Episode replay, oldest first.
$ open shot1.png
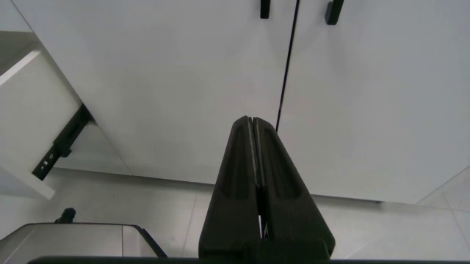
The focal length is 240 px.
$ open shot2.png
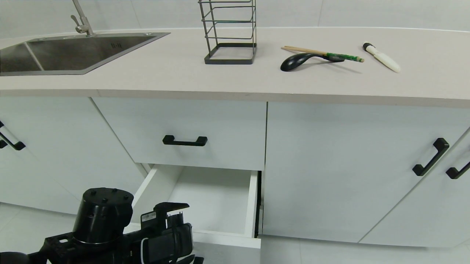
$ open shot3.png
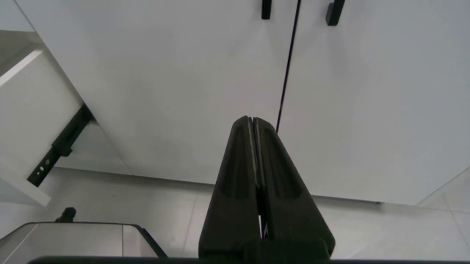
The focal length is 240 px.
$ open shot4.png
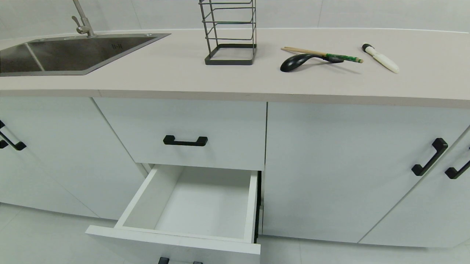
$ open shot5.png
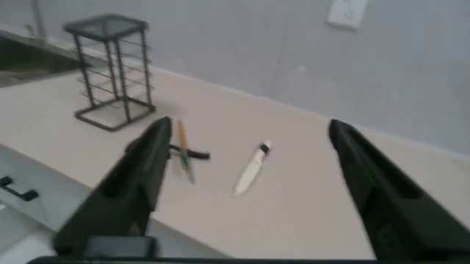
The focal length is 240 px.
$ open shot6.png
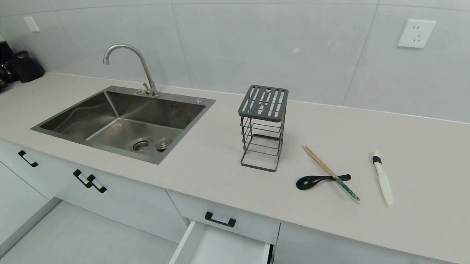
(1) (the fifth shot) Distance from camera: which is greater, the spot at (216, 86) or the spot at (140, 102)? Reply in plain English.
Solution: The spot at (216, 86) is the more distant one.
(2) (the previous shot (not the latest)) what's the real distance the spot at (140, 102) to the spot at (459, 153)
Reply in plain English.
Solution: I get 919 mm.
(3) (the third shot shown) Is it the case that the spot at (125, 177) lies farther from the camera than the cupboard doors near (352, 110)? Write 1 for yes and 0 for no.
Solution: 1
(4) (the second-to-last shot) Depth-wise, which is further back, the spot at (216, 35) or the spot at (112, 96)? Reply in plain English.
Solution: The spot at (216, 35).
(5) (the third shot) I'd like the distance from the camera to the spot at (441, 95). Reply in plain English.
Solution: That's 360 mm.
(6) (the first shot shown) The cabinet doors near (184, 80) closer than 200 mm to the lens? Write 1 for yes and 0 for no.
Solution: 0
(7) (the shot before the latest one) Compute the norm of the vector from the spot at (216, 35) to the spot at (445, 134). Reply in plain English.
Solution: Just about 755 mm.
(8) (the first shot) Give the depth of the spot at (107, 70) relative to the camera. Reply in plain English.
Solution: It's roughly 383 mm from the lens.
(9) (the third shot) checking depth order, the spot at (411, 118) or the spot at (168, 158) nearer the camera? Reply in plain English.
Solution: The spot at (411, 118), I think.
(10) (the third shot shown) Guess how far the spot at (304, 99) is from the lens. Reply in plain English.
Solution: Roughly 394 mm from the viewpoint.
